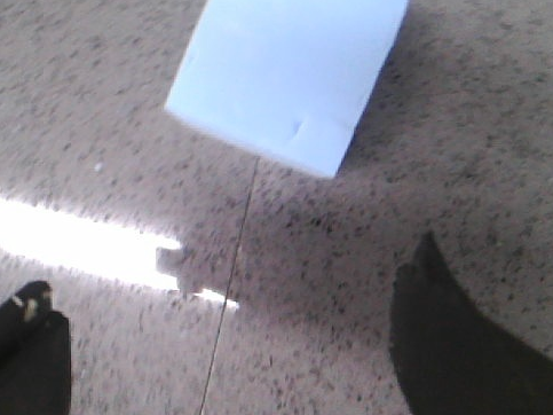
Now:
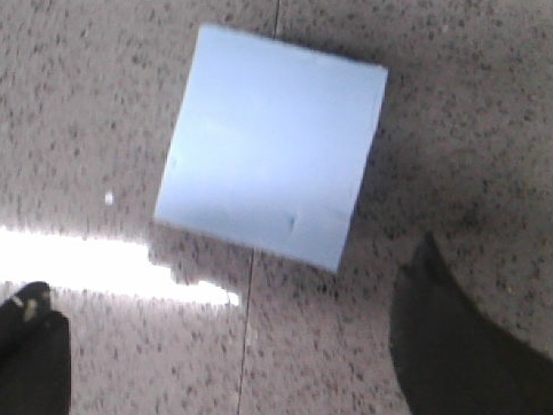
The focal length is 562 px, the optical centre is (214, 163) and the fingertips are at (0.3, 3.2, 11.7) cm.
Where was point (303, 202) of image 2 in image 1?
[311, 108]
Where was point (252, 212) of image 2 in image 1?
[259, 112]
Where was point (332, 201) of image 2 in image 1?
[339, 107]
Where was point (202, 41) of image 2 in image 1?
out of view
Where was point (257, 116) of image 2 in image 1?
[279, 20]
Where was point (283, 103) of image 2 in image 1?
[306, 11]
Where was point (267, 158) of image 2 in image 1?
[281, 62]
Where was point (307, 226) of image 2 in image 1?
[311, 131]
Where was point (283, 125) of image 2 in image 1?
[302, 31]
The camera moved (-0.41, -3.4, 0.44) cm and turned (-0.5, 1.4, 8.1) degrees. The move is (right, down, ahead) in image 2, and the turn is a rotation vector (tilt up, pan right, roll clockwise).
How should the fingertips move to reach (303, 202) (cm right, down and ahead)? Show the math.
Match in image 1: (311, 108)
Lens distortion: small
Corrected for the turn = (311, 108) rotated by (0.5, -1.4, -8.1) degrees = (288, 91)
Parallax in y = 91 − 202 = -111 px
Pixels from centre = 91 − 163 = -72 px
Depth = (focal length × move down − pixels from centre × move ahead) / parallax = (562 × (-3.4) − (-72) × 0.44) / (-111) = (-1910.8 − (-31.68)) / (-111) = -1879.12 / (-111) = 16.9 cm
Right of the camera = (x − centre x) × depth / focal length = (303 − 214) × 16.9 / 562 = 2.7 cm
Down from the camera = (y − centre y) × depth / focal length = (202 − 163) × 16.9 / 562 = 1.2 cm
Offset = (right, down, depth) − fingertips = (2.7, 1.2, 16.9) − (0.3, 3.2, 11.7) = (2.4, -2.0, 5.2) cm
Between the fingers? no
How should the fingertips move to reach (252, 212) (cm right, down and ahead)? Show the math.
Match in image 1: (259, 112)
Lens distortion: small
Corrected for the turn = (259, 112) rotated by (0.5, -1.4, -8.1) degrees = (237, 102)
Parallax in y = 102 − 212 = -110 px
Pixels from centre = 102 − 163 = -61 px
Depth = (focal length × move down − pixels from centre × move ahead) / parallax = (562 × (-3.4) − (-61) × 0.44) / (-110) = (-1910.8 − (-26.84)) / (-110) = -1883.96 / (-110) = 17.1 cm
Right of the camera = (x − centre x) × depth / focal length = (252 − 214) × 17.1 / 562 = 1.2 cm
Down from the camera = (y − centre y) × depth / focal length = (212 − 163) × 17.1 / 562 = 1.5 cm
Offset = (right, down, depth) − fingertips = (1.2, 1.5, 17.1) − (0.3, 3.2, 11.7) = (0.9, -1.7, 5.4) cm
Between the fingers? no
